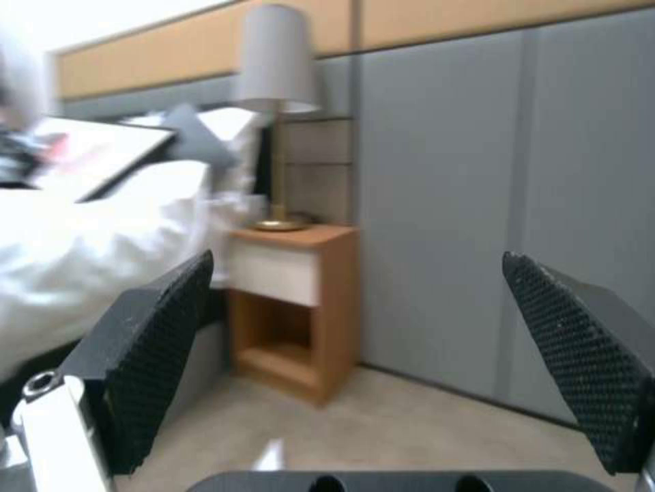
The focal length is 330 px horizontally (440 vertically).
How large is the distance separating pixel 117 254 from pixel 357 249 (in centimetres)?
77.6

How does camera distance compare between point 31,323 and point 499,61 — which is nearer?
point 31,323

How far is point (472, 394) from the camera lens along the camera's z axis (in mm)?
1183

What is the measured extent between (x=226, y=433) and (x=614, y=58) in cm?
132.9

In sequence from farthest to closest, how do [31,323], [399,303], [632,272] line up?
[399,303] > [632,272] > [31,323]

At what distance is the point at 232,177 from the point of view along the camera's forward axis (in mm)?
1202

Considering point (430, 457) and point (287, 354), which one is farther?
point (287, 354)

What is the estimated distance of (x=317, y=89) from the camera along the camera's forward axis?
124.6cm

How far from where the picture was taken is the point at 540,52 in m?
0.917

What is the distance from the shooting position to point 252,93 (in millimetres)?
1032

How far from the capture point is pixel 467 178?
3.500 feet

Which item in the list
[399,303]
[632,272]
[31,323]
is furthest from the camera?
[399,303]

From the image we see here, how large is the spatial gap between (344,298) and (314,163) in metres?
0.416

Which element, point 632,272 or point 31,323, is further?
point 632,272

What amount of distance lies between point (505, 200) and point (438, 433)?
58.6cm

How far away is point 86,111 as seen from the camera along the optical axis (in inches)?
71.45

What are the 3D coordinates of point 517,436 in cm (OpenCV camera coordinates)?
(60.0, 44.8, 102.7)

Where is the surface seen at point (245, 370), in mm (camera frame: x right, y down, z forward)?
(-306, 352, 1255)

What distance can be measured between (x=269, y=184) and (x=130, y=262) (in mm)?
666

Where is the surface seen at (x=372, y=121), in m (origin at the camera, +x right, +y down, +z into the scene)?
(0.164, -0.332, 1.175)

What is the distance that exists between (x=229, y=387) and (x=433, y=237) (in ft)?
2.714

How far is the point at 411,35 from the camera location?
1.070 metres

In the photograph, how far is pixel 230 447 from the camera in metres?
0.957
